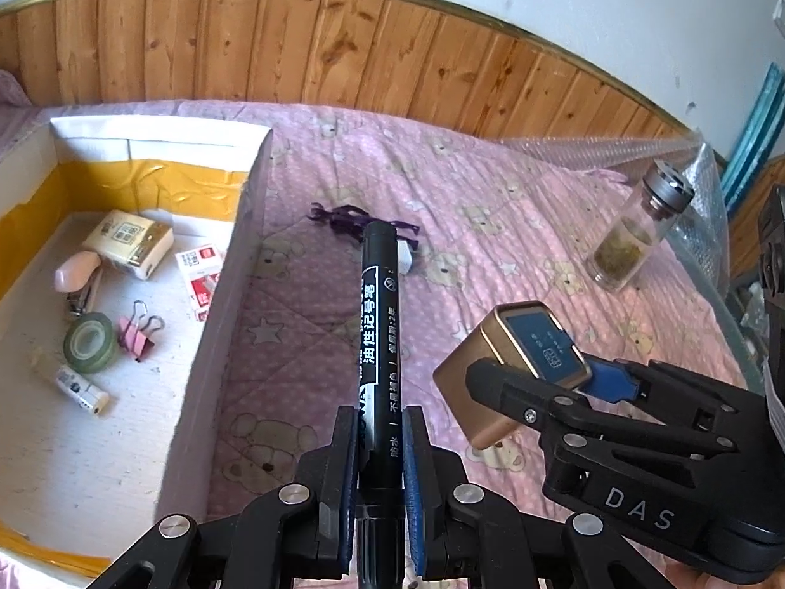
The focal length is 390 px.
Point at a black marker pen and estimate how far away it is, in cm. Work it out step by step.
Position in the image: (376, 328)
Edge pixels: (359, 408), (401, 408)
Apparent size = 401 - 359 = 42 px
Actual size ~ 1.3 cm
Distance = focal length * actual size / apparent size = 390 * 1.3 / 42 = 12.1 cm
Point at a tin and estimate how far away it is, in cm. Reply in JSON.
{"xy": [468, 405], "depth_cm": 17.1}
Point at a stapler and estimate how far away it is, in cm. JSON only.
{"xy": [78, 277], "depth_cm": 24.4}
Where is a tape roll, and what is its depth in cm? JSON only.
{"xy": [91, 344], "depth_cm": 23.9}
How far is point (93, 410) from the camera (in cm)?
21.5
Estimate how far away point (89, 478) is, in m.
0.19
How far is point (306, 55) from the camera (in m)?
0.51
